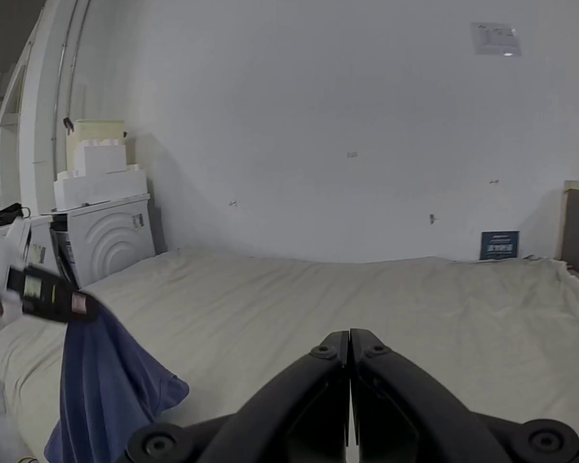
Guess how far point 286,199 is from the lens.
The camera is separated from point 286,199 by 4 feet.
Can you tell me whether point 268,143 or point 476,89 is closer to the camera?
Of point 268,143 and point 476,89, the camera is closer to point 476,89.
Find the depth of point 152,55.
Relative to the camera, point 152,55 sits at a depth of 5 feet.
